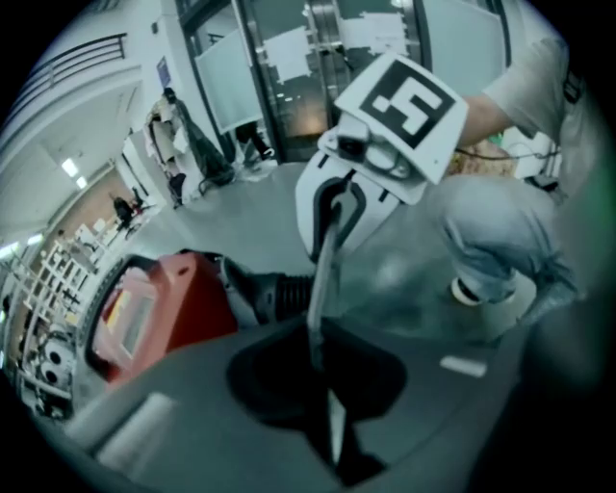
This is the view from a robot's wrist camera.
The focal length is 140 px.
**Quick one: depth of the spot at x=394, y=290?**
48.1 centimeters.

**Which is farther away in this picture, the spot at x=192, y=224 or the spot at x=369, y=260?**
The spot at x=192, y=224.

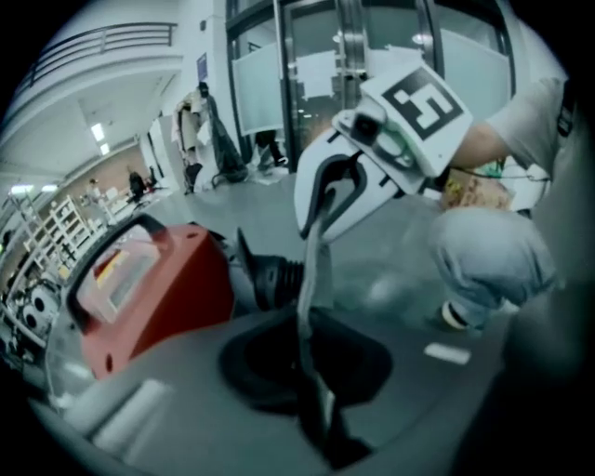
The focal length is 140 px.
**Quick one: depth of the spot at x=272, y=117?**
160.0 centimeters.

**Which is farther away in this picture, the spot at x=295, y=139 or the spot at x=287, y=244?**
The spot at x=295, y=139.

